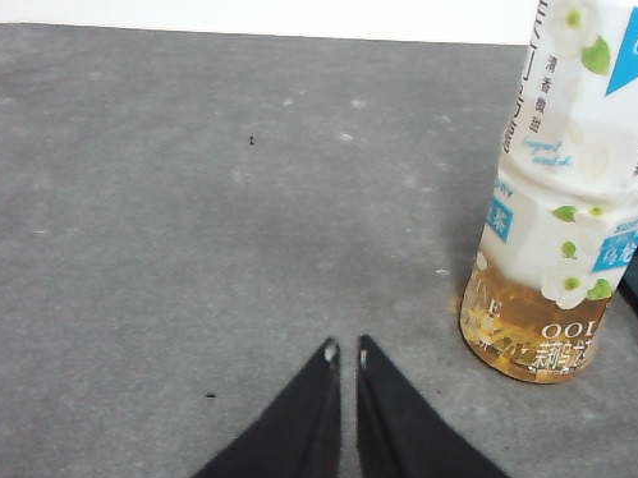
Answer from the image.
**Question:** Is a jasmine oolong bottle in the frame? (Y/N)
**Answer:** Y

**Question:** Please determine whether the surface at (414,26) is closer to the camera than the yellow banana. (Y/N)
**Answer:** This image doesn't seem to have a yellow banana in it.

